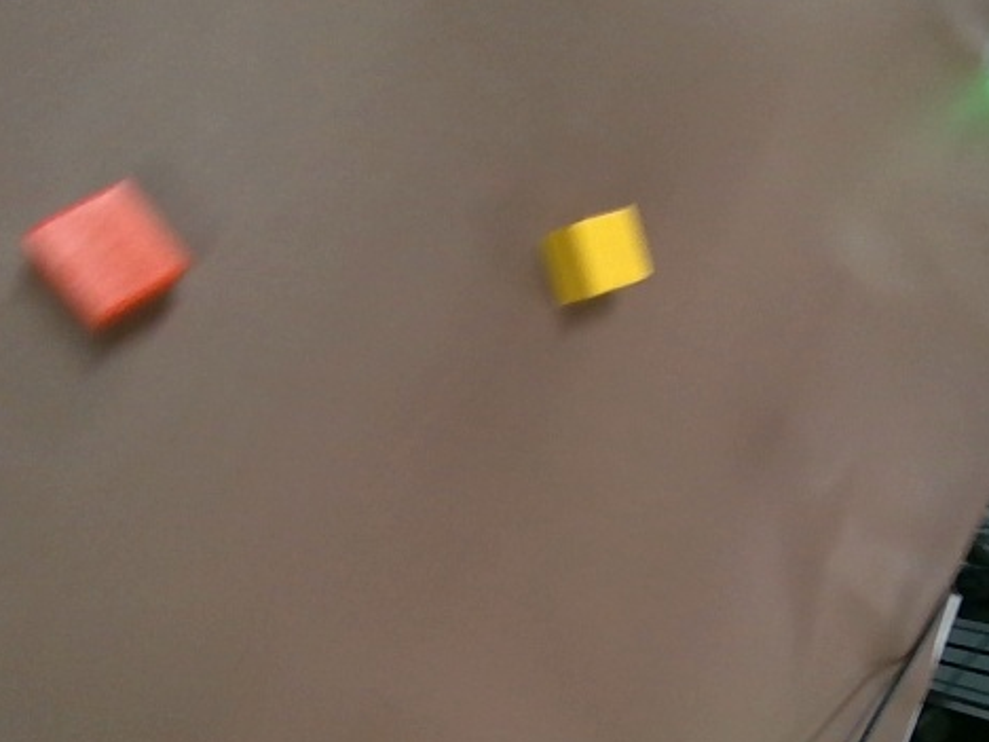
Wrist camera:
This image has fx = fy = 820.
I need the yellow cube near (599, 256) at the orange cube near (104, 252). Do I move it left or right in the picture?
Left

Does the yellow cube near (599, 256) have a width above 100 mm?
No

